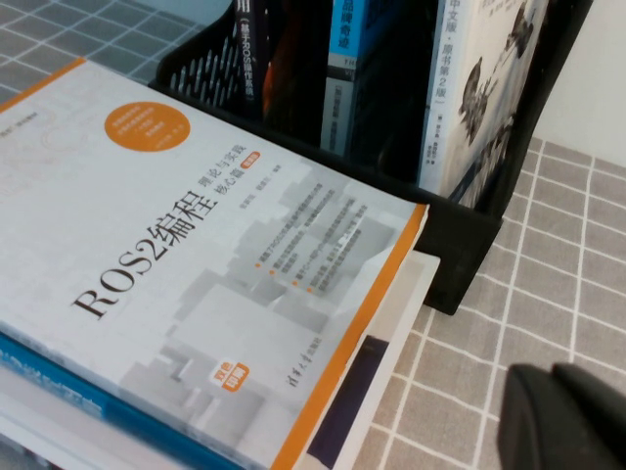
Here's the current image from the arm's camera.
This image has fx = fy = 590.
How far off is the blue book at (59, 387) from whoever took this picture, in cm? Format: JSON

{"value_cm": 27.0}

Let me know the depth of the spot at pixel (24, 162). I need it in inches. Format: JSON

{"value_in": 13.3}

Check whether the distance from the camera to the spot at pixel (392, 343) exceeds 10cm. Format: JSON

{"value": true}

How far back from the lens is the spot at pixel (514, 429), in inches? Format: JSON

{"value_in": 4.3}

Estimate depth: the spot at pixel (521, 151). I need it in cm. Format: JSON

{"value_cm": 42.7}

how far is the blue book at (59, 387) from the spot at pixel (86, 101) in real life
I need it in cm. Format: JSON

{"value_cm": 19.7}

